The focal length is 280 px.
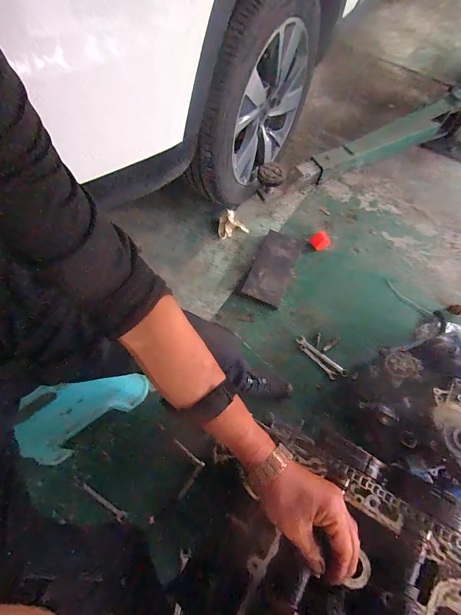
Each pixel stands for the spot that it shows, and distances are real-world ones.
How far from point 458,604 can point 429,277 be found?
95.2 cm

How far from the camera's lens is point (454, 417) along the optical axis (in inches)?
27.95

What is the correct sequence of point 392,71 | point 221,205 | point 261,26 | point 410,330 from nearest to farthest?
1. point 261,26
2. point 410,330
3. point 221,205
4. point 392,71

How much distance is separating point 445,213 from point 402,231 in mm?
215

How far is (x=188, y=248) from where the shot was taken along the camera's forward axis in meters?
1.151

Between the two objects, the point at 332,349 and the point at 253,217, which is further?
the point at 253,217

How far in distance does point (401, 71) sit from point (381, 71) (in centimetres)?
10.8

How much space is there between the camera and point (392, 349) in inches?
33.68

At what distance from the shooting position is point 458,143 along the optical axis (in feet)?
4.498

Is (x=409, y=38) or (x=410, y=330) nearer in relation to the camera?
(x=410, y=330)

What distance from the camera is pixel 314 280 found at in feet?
3.589

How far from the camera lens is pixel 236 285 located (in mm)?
1078

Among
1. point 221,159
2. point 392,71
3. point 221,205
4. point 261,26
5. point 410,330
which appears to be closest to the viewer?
point 261,26

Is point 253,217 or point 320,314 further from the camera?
point 253,217

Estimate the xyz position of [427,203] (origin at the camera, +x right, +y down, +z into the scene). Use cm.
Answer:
(85.9, -45.2, 123.3)

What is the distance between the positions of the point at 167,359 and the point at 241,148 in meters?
0.998

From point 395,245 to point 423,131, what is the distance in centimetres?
58.8

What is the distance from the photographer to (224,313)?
103.1 centimetres

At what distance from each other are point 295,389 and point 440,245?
84.9cm

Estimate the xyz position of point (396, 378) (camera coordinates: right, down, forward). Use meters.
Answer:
(0.491, 0.211, 0.838)

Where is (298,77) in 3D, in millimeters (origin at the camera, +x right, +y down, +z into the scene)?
(243, -828, 1019)

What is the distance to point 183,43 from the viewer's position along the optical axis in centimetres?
61.1

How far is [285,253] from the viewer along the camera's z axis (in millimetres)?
1129
